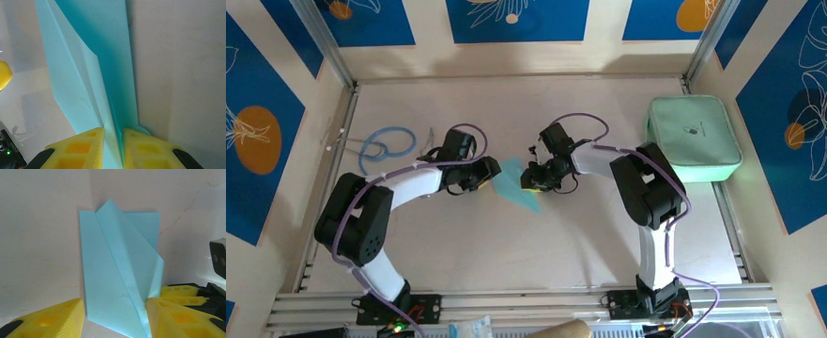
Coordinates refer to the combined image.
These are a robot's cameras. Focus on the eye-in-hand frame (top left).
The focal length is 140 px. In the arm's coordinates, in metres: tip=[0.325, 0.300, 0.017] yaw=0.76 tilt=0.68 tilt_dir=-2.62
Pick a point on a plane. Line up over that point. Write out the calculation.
Plane: pixel (106, 70)
Going straight down, the gripper lands at: (115, 133)
Offset right in the image: about -0.007 m
Offset up in the image: about 0.042 m
Image right, in the arm's axes = (cos(yaw), sin(yaw)) = (cos(0.76), sin(0.76)) = (0.725, 0.689)
Image up, in the arm's axes = (-sin(yaw), cos(yaw)) = (-0.689, 0.725)
Move = offset right * image right + offset up * image up = -0.007 * (0.725, 0.689) + 0.042 * (-0.689, 0.725) = (-0.034, 0.026) m
New position = tip + move = (0.325, 0.300) + (-0.034, 0.026) = (0.291, 0.326) m
Distance to move = sqrt((-0.034)^2 + 0.026^2) = 0.043 m
Lined up before moving (within 0.02 m)? 0.043 >= 0.02, so no
